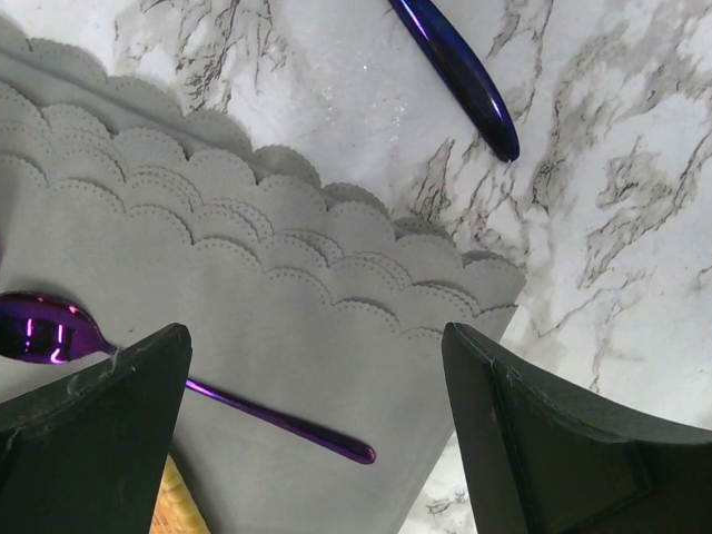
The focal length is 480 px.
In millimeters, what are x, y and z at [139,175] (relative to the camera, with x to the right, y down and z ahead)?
(-101, -43, 221)

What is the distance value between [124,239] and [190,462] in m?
0.126

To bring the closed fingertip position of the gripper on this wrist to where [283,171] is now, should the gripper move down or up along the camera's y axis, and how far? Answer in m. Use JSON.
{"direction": "up", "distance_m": 0.066}

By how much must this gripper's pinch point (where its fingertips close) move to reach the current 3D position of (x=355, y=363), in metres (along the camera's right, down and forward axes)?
(0.011, 0.029, 0.099)

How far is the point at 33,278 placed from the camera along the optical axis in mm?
236

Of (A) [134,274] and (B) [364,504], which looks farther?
(B) [364,504]

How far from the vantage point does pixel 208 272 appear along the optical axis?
235mm

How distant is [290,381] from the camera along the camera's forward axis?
9.85 inches

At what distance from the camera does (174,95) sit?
0.226 metres

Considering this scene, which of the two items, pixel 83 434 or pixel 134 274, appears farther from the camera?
pixel 134 274

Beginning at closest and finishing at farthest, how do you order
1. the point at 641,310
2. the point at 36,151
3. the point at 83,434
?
the point at 83,434
the point at 36,151
the point at 641,310

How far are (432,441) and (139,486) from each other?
0.176m

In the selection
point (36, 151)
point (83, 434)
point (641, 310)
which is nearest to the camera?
point (83, 434)

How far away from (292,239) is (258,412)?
95 mm

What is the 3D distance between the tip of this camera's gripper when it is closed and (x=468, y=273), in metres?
0.103

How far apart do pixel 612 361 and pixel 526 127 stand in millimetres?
131

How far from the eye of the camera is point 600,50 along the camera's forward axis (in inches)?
8.75

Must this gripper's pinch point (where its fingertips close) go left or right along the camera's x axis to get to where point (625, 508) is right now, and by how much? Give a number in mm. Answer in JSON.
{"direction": "right", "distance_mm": 45}

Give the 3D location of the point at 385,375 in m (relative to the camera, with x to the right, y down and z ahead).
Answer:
(0.015, 0.056, 0.248)

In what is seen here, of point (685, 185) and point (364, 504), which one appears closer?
point (685, 185)

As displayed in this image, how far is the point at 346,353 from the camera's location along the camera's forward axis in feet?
0.807

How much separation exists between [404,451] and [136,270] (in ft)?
0.547

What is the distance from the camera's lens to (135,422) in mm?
105

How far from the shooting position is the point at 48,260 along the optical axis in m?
0.234

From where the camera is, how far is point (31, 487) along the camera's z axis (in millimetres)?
69

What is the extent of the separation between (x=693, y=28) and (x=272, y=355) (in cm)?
24.9

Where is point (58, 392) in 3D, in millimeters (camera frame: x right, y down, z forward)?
(-56, 24, 88)
